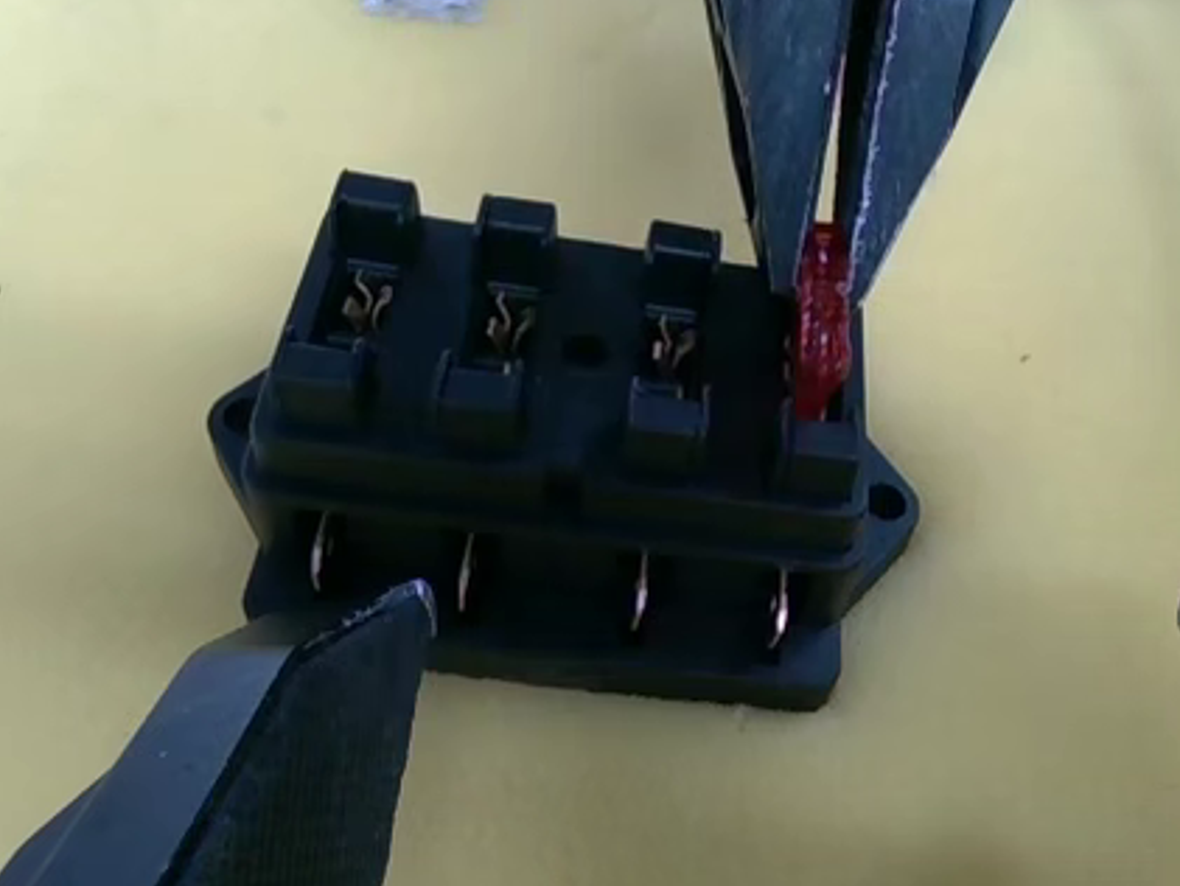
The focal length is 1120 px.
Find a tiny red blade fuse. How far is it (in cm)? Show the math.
Location: (822, 335)
Opposite edges: (822, 225), (822, 419)
Apparent size = 419 - 225 = 194 px
Real size ≈ 1.9 cm
Depth = focal length * real size / apparent size = 1120 * 1.9 / 194 = 11.0 cm
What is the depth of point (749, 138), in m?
0.108
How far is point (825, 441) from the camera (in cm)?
10.8
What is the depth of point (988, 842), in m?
0.117
